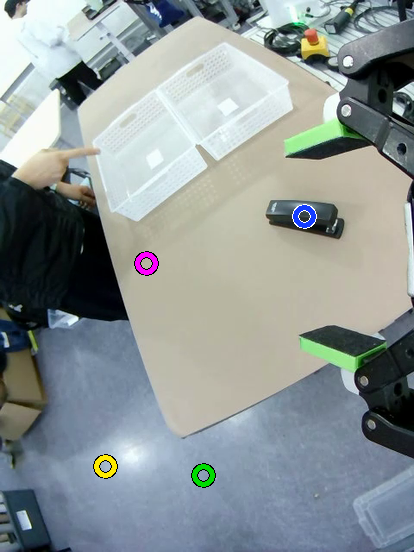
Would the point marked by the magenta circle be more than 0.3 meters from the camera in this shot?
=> yep
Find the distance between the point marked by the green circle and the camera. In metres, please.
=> 1.27 meters
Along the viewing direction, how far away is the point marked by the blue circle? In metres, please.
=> 0.43 meters
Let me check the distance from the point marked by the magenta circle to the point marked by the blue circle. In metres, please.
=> 0.32 meters
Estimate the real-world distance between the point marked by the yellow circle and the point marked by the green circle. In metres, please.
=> 0.67 meters
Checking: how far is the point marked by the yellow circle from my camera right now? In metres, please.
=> 1.54 meters
